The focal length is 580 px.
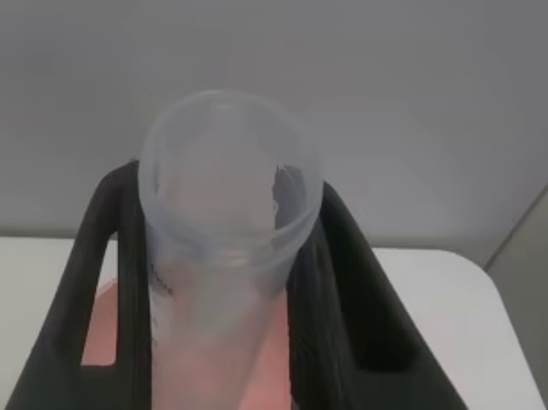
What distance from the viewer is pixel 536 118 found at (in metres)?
0.309

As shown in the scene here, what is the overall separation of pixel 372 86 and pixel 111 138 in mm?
128

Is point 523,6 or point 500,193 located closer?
point 523,6

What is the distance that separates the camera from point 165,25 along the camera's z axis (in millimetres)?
242

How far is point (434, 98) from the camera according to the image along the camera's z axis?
29.2 cm

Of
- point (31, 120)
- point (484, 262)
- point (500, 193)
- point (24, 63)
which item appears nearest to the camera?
point (24, 63)

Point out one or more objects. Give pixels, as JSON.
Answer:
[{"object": "empty-looking clear tube", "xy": [224, 241]}]

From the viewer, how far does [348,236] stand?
0.106 metres

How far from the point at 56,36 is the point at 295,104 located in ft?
0.378

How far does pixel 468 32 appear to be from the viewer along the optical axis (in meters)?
0.266

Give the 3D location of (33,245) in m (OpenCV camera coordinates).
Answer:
(-0.145, 0.024, 0.330)

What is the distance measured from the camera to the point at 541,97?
0.299 metres

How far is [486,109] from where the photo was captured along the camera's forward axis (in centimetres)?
30.1

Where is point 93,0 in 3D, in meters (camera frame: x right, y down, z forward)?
(-0.074, -0.084, 0.229)

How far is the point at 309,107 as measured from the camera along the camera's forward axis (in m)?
0.287

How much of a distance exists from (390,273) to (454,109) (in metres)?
0.110

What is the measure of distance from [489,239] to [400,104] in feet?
0.440

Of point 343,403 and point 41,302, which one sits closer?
point 343,403
